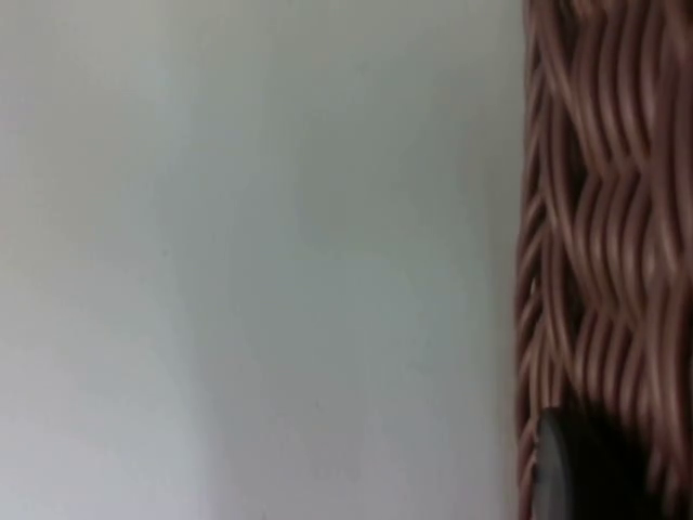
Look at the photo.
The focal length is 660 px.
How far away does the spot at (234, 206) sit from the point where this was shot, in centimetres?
Approximately 20.8 cm.
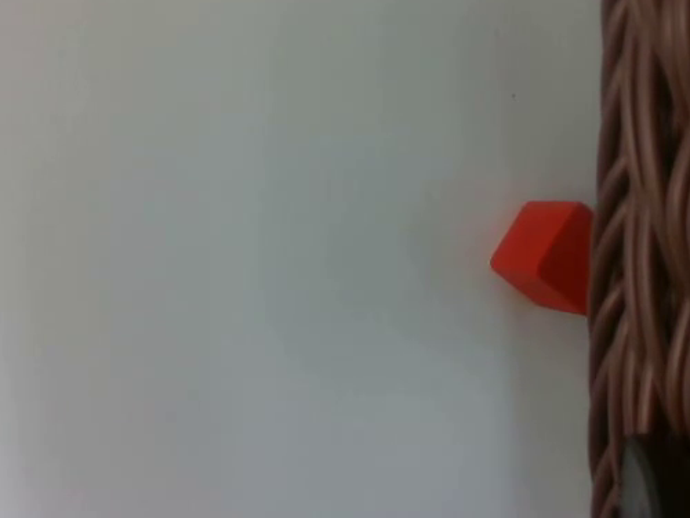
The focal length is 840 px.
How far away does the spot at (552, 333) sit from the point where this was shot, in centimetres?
Approximately 32.6 cm.
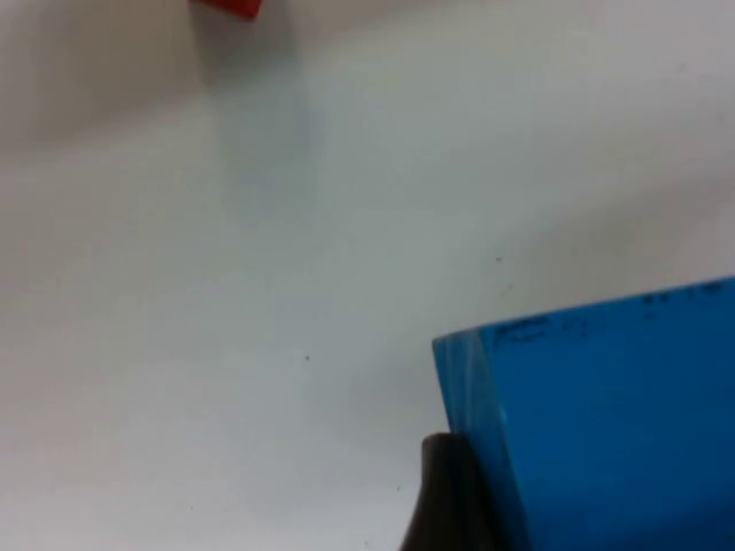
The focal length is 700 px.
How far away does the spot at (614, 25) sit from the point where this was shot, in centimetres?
Approximately 31.1 cm.
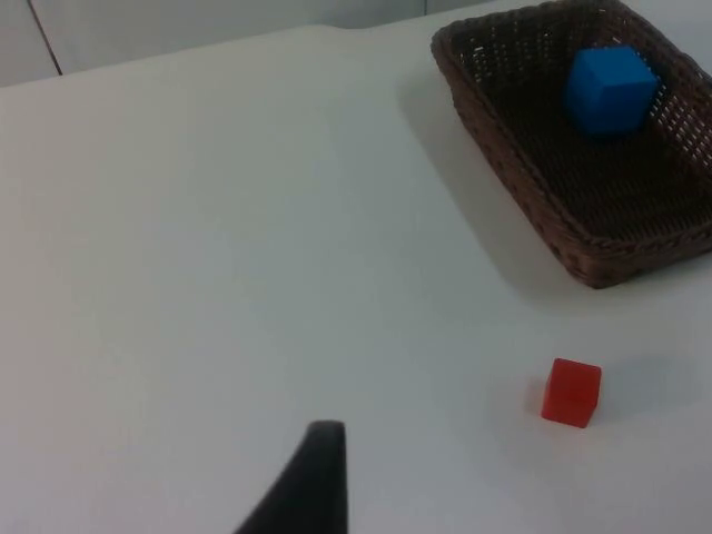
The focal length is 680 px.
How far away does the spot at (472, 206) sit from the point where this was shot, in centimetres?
Approximately 57.8 cm.
